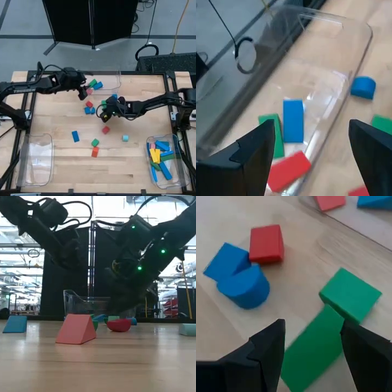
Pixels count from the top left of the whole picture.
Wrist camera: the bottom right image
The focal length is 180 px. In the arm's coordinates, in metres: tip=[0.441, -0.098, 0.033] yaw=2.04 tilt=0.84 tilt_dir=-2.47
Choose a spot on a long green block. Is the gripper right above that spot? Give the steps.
Long green block: pixel (313, 343)
Going straight down, the gripper lands at: (320, 333)
Gap right in the picture ≈ -0.005 m
Gap up in the picture ≈ -0.006 m
Picture right, in the arm's axes = (cos(yaw), sin(yaw)) = (cos(2.04), sin(2.04)) = (-0.452, 0.892)
Picture up, in the arm's axes = (-sin(yaw), cos(yaw)) = (-0.892, -0.452)
Move = gap right × picture right + gap up × picture up = -0.005 × (-0.452, 0.892) + (-0.006) × (-0.892, -0.452) = (0.008, -0.002) m
New position = tip + move = (0.441, -0.098) + (0.008, -0.002) = (0.449, -0.100) m
Length of the move = √(0.008² + (-0.002)²) = 0.008 m
Lined up (within 0.02 m)? 0.008 < 0.02, so yes
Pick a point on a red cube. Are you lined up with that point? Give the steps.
Red cube: pixel (266, 244)
Going straight down, the gripper lands at: (320, 333)
Gap right in the picture ≈ -0.046 m
Gap up in the picture ≈ 0.085 m
Picture right, in the arm's axes = (cos(yaw), sin(yaw)) = (cos(2.04), sin(2.04)) = (-0.452, 0.892)
Picture up, in the arm's axes = (-sin(yaw), cos(yaw)) = (-0.892, -0.452)
Move = gap right × picture right + gap up × picture up = -0.046 × (-0.452, 0.892) + 0.085 × (-0.892, -0.452) = (-0.055, -0.079) m
New position = tip + move = (0.441, -0.098) + (-0.055, -0.079) = (0.386, -0.177) m
Length of the move = √((-0.055)² + (-0.079)²) = 0.096 m
Lined up (within 0.02 m)? 0.096 ≥ 0.02, so no
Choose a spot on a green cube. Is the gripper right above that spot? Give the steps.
Green cube: pixel (349, 296)
Going straight down, the gripper lands at: (320, 333)
Gap right in the picture ≈ 0.023 m
Gap up in the picture ≈ 0.026 m
Picture right, in the arm's axes = (cos(yaw), sin(yaw)) = (cos(2.04), sin(2.04)) = (-0.452, 0.892)
Picture up, in the arm's axes = (-sin(yaw), cos(yaw)) = (-0.892, -0.452)
Move = gap right × picture right + gap up × picture up = 0.023 × (-0.452, 0.892) + 0.026 × (-0.892, -0.452) = (-0.034, 0.009) m
New position = tip + move = (0.441, -0.098) + (-0.034, 0.009) = (0.407, -0.089) m
Length of the move = √((-0.034)² + 0.009²) = 0.035 m
Lined up (within 0.02 m)? 0.035 ≥ 0.02, so no
